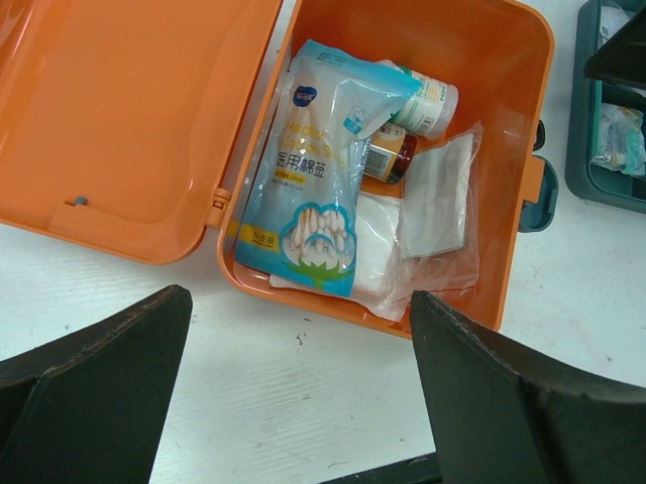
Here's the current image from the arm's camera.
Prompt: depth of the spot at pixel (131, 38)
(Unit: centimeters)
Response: 25.2

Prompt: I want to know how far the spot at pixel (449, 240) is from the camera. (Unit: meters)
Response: 0.296

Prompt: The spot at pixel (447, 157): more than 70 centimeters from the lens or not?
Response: Nope

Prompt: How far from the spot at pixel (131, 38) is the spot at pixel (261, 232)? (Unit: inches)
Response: 5.7

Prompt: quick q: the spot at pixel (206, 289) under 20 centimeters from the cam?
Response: Nope

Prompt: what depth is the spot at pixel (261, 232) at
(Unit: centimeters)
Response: 31.7

